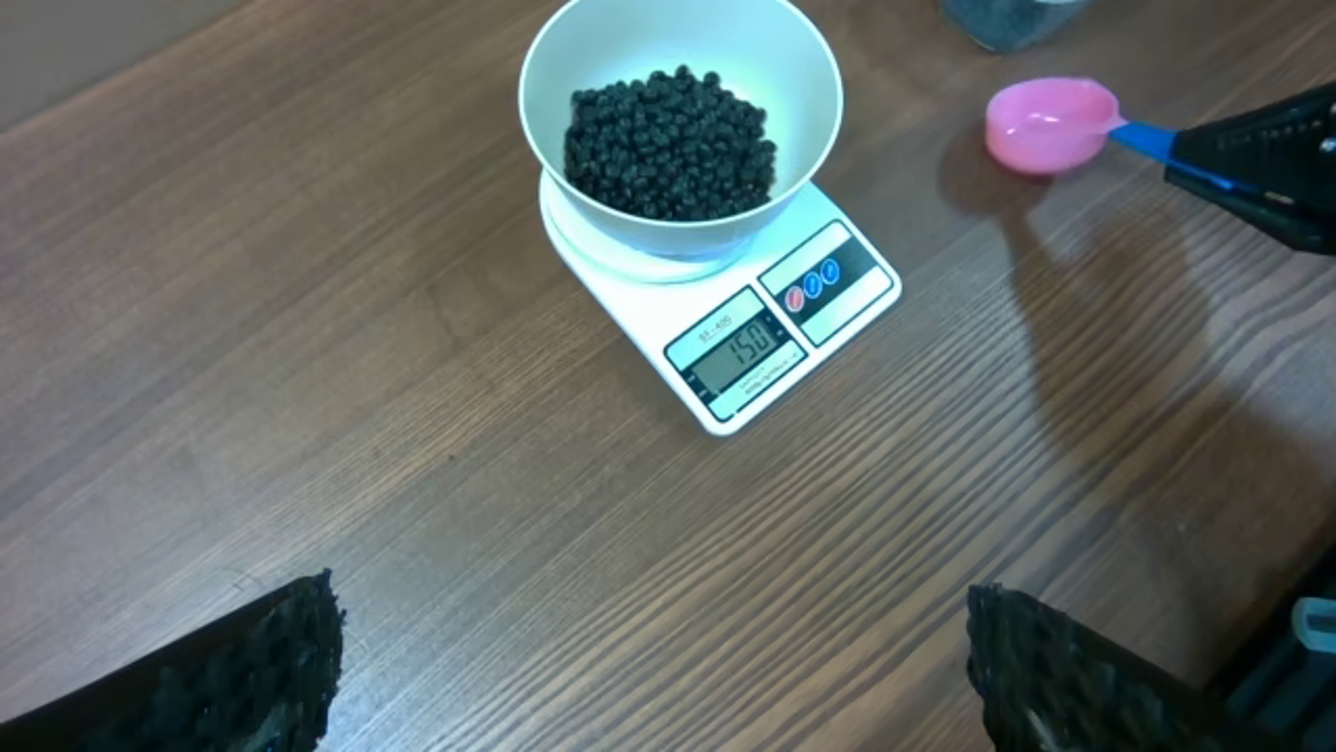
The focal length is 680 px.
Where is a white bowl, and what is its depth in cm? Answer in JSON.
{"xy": [610, 40], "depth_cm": 39.2}
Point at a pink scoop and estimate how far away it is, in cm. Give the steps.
Pixel: (1055, 115)
Edges: (1056, 78), (1056, 172)
Size in pixels = 172 - 78 = 94 px
Actual size ≈ 6.2 cm
Distance = focal length × actual size / size in pixels = 680 × 6.2 / 94 = 44.9 cm
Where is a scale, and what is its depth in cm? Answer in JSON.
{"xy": [735, 320], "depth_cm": 39.4}
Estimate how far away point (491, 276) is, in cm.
42.5
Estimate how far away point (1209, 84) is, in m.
0.481
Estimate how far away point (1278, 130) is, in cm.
33.3
